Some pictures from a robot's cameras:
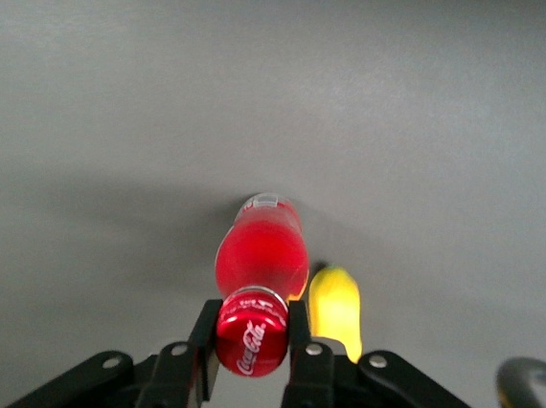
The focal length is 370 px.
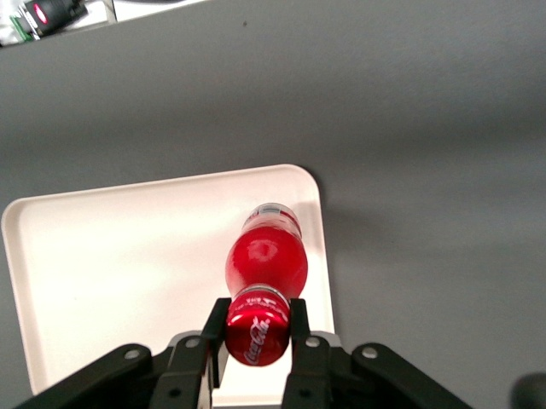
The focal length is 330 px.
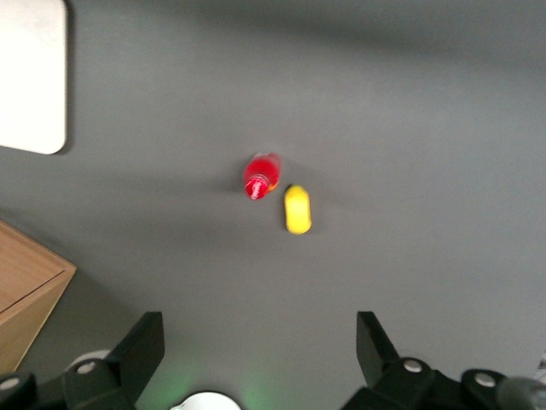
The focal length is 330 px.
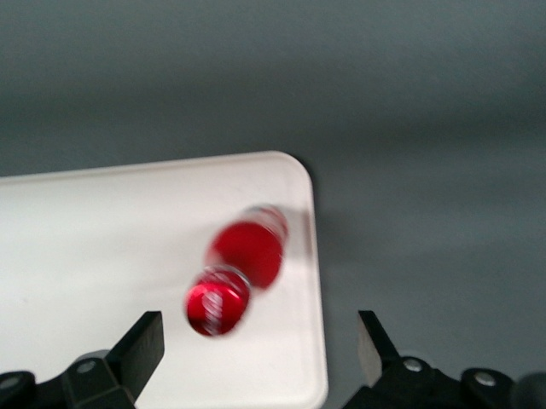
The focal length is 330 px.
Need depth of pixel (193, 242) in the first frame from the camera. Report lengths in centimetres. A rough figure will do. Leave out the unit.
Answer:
32
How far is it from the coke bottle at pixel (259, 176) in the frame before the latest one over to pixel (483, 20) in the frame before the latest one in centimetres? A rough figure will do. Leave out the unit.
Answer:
43
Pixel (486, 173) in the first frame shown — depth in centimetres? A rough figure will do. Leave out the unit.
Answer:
31
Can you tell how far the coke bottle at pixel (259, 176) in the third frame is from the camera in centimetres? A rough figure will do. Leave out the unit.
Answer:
42
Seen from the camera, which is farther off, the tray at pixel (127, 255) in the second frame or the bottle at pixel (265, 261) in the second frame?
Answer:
tray
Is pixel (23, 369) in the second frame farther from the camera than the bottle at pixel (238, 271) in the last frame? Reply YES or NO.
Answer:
YES
